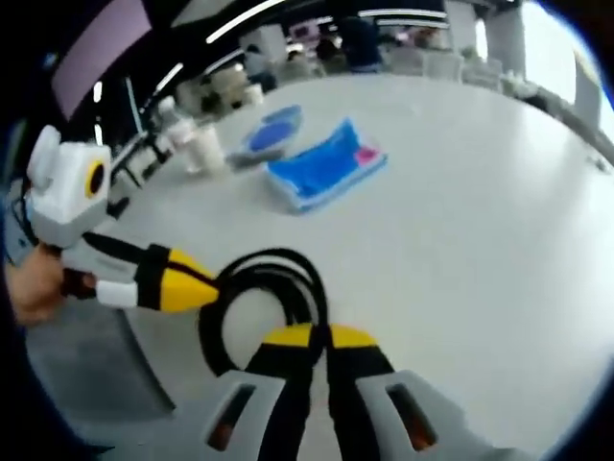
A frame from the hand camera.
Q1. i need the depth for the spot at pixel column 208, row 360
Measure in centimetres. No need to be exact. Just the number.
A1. 12

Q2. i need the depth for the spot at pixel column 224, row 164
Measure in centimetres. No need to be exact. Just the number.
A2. 34

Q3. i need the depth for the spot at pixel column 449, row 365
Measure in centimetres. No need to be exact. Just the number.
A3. 9

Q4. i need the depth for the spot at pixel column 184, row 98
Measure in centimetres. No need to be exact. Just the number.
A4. 324

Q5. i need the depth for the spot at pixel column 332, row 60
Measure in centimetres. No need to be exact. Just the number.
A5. 166

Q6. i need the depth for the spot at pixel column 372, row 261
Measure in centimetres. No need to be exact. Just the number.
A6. 15

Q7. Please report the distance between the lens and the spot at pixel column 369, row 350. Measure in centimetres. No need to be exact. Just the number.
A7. 7

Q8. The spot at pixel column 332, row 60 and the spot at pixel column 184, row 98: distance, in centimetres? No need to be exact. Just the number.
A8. 385

